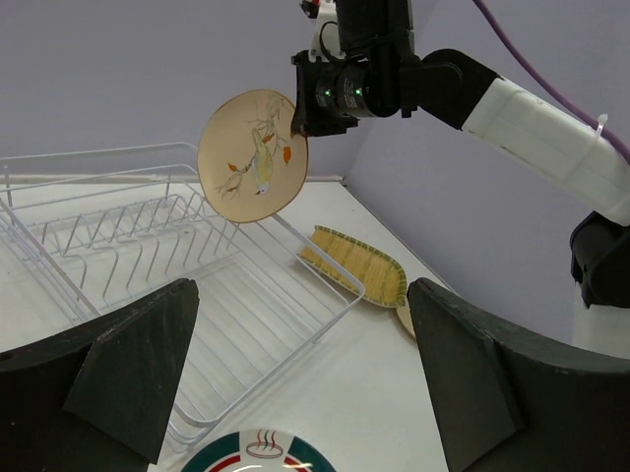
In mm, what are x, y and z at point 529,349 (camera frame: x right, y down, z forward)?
(43, 22, 77)

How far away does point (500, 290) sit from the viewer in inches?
33.27

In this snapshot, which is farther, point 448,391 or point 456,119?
point 456,119

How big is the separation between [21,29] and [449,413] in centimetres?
65.0

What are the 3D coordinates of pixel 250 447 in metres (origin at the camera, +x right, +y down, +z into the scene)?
(-0.073, 0.222, 0.411)

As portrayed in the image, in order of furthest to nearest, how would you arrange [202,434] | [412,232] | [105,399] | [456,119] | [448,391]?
1. [412,232]
2. [202,434]
3. [456,119]
4. [448,391]
5. [105,399]

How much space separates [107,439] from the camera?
87 millimetres

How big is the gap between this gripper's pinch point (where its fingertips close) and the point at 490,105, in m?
0.29

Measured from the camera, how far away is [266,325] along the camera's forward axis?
56.4 centimetres

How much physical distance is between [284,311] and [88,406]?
0.53m

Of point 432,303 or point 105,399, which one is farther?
point 432,303

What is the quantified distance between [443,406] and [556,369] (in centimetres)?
5.9

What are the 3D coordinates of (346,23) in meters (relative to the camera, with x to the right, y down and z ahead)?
(0.027, -0.207, 0.361)

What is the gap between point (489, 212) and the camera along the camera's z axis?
84.5cm

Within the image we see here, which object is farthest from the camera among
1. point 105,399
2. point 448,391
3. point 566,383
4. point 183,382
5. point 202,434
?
point 183,382

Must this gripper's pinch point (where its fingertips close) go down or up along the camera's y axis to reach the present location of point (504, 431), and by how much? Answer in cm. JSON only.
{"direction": "down", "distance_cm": 2.2}

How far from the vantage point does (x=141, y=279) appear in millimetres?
536

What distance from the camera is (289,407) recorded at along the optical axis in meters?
0.48

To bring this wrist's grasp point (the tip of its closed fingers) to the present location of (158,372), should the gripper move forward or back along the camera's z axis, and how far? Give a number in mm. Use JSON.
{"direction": "back", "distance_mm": 35}

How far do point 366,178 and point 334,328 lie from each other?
1.881ft

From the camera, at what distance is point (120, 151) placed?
0.67m

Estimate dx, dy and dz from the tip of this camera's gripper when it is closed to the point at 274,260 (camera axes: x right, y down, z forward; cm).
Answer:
(-7.2, 1.7, 53.9)

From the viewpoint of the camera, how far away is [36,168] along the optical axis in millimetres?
615

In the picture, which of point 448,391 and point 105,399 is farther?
point 448,391

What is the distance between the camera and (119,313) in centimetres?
10.5

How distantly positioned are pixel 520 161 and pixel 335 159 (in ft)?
2.35

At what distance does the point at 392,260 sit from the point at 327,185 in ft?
1.07
